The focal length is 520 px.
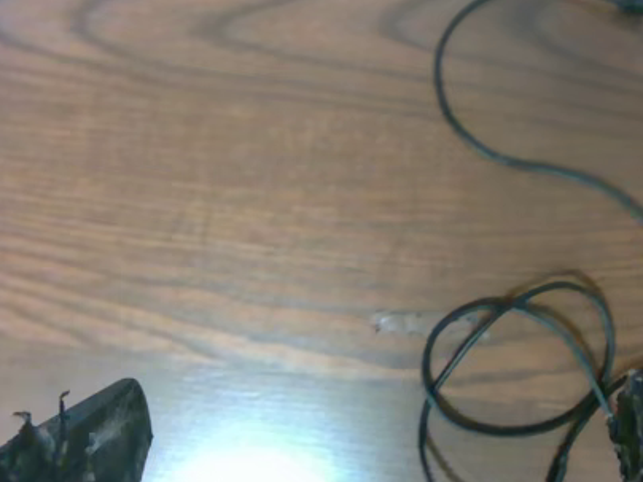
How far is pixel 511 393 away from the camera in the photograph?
0.338m

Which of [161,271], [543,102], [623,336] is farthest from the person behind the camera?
[161,271]

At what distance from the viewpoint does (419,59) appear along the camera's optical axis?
37.0 centimetres

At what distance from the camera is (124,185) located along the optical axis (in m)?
0.401

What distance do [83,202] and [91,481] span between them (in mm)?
354

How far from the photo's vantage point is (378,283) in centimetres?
36.1

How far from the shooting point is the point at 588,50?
349mm

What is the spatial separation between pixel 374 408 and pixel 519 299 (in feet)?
0.407

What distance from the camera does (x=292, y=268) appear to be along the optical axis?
1.223 ft

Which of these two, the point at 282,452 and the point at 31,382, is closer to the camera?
the point at 282,452

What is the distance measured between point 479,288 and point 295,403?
0.152m

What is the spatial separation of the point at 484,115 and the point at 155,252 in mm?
259

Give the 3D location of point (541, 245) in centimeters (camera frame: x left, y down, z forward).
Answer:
(-15.2, 0.3, 34.3)

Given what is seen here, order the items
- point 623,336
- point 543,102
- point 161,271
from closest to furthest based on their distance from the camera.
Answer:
point 623,336 → point 543,102 → point 161,271

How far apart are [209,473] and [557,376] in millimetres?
251

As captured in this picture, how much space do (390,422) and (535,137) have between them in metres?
0.223

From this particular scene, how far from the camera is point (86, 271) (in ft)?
1.314

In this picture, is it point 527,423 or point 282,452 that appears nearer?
point 527,423

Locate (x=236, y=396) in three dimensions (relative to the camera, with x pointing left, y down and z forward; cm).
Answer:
(5.9, 11.1, 37.2)

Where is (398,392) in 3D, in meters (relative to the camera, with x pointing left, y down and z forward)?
(-0.054, 0.104, 0.352)

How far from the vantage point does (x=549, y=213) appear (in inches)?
13.54

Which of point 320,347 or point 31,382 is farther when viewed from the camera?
point 31,382

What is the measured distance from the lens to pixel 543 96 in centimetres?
35.2
